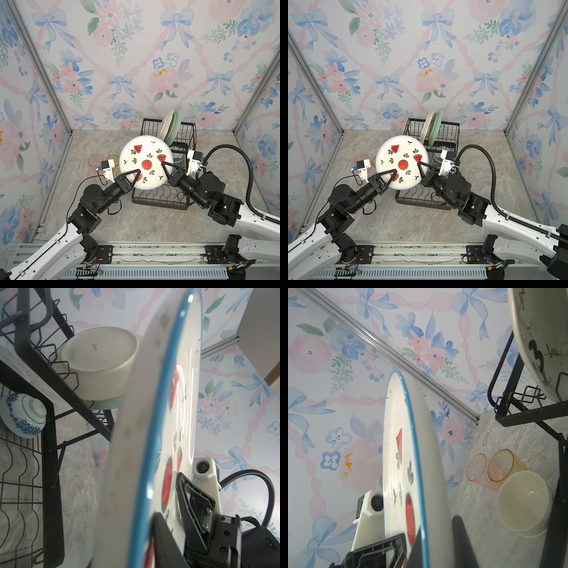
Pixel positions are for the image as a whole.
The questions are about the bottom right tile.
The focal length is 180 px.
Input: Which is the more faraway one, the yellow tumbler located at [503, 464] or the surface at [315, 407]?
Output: surface at [315, 407]
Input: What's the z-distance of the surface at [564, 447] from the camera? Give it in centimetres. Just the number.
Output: 32.7
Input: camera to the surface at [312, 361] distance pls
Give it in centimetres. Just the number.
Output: 67.2
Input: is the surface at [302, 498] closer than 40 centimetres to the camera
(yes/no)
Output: no
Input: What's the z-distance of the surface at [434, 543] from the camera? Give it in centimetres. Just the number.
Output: 6.2
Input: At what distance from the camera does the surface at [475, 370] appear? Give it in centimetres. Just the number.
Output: 70.0
